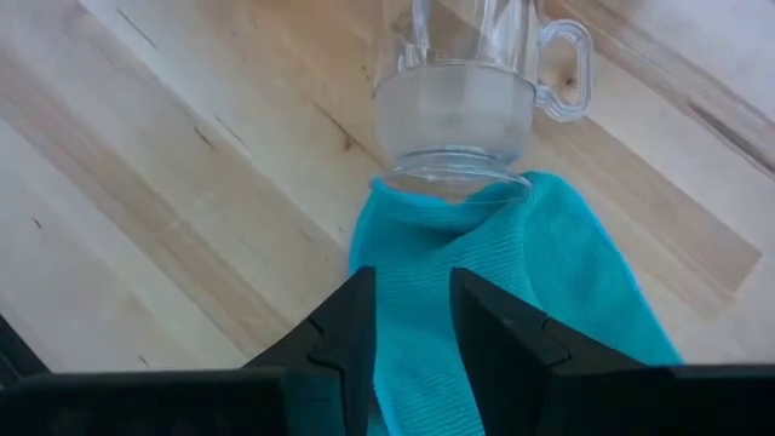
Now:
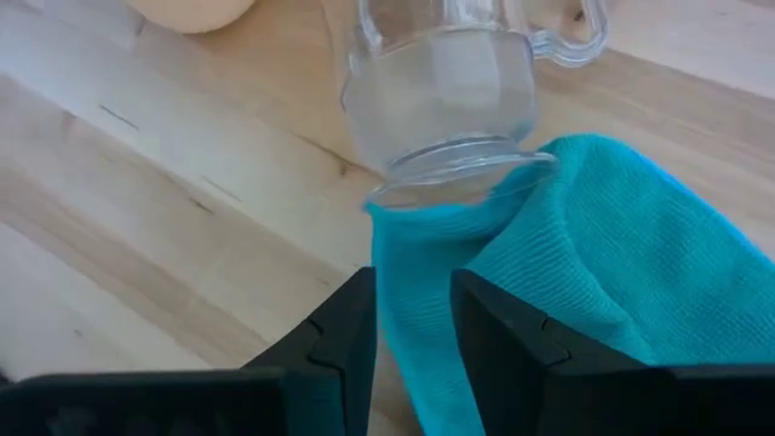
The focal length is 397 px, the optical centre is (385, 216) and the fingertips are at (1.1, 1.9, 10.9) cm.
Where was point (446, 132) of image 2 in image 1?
[456, 142]
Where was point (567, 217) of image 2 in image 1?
[524, 232]
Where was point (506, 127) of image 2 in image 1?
[501, 152]
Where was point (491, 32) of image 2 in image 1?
[514, 77]
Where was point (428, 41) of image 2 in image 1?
[467, 69]
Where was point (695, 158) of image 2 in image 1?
[621, 216]
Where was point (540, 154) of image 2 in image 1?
[521, 178]
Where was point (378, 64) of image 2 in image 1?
[423, 74]
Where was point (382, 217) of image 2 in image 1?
[379, 194]
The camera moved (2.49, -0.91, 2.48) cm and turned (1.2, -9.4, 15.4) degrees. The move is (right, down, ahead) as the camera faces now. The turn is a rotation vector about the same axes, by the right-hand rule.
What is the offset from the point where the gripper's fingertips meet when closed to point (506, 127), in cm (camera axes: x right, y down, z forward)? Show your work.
In image 1: (501, 152)
Lens distortion: small
Corrected for the turn = (501, 152) rotated by (-1.2, 9.4, -15.4) degrees = (553, 118)
Parallax in x = 553 - 506 = 47 px
Pixels from centre = 553 - 385 = 168 px
Depth = (focal length · move right - pixels from centre · move ahead) / parallax = (397 · 2.49 - 168 · 2.48) / 47 = (988.53 - 416.64) / 47 = 571.89 / 47 = 12.2 cm
Right of the camera = (x - centre x) · depth / focal length = (506 - 385) · 12.2 / 397 = 3.7 cm
Down from the camera = (y - centre y) · depth / focal length = (127 - 216) · 12.2 / 397 = -2.7 cm
Offset = (right, down, depth) - fingertips = (3.7, -2.7, 12.2) - (1.1, 1.9, 10.9) = (2.6, -4.6, 1.3) cm
If I closed now, would that point be between the fingertips? no
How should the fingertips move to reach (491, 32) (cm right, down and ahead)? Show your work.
In image 1: (514, 77)
Lens distortion: small
Corrected for the turn = (514, 77) rotated by (-1.2, 9.4, -15.4) degrees = (544, 38)
Parallax in x = 544 - 491 = 53 px
Pixels from centre = 544 - 385 = 159 px
Depth = (focal length · move right - pixels from centre · move ahead) / parallax = (397 · 2.49 - 159 · 2.48) / 53 = (988.53 - 394.32) / 53 = 594.21 / 53 = 11.2 cm
Right of the camera = (x - centre x) · depth / focal length = (491 - 385) · 11.2 / 397 = 3.0 cm
Down from the camera = (y - centre y) · depth / focal length = (32 - 216) · 11.2 / 397 = -5.2 cm
Offset = (right, down, depth) - fingertips = (3.0, -5.2, 11.2) - (1.1, 1.9, 10.9) = (1.9, -7.1, 0.3) cm
If I closed now, would that point be between the fingertips? no
